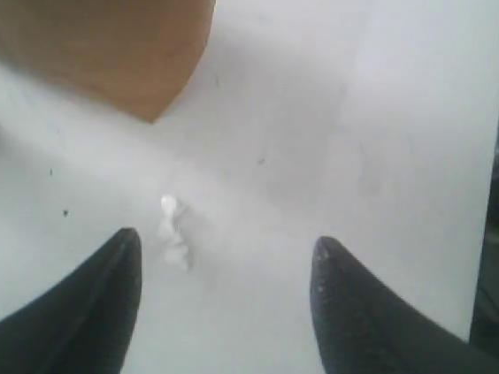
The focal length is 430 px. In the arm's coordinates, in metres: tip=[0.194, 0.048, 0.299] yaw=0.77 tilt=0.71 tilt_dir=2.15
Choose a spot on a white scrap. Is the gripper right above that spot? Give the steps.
White scrap: pixel (174, 232)
Going straight down, the gripper lands at: (169, 290)
Gap right in the image ≈ 0.001 m
Gap up in the image ≈ 0.051 m
Image right, in the arm's axes = (cos(yaw), sin(yaw)) = (cos(0.77), sin(0.77)) = (0.718, 0.696)
Image up, in the arm's axes = (-sin(yaw), cos(yaw)) = (-0.696, 0.718)
Move = gap right * image right + gap up * image up = 0.001 * (0.718, 0.696) + 0.051 * (-0.696, 0.718) = (-0.035, 0.037) m
New position = tip + move = (0.194, 0.048) + (-0.035, 0.037) = (0.159, 0.085) m
Length of the move = sqrt((-0.035)^2 + 0.037^2) = 0.051 m
Lined up (within 0.02 m)? 0.051 >= 0.02, so no
